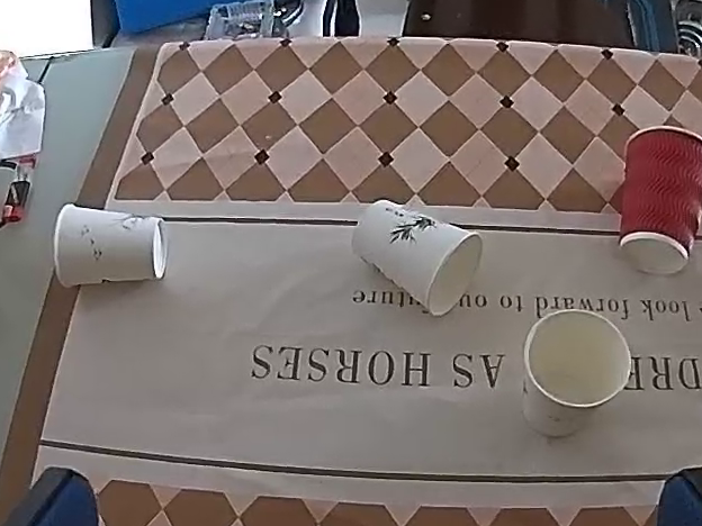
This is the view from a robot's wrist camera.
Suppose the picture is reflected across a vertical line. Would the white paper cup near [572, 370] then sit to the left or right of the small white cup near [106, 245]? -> Left.
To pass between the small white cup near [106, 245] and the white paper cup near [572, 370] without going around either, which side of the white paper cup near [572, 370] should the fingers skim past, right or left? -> Left.
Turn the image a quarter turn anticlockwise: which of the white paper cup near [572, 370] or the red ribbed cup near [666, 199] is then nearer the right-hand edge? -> The white paper cup.
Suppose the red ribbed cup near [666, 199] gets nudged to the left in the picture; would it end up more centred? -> Yes.
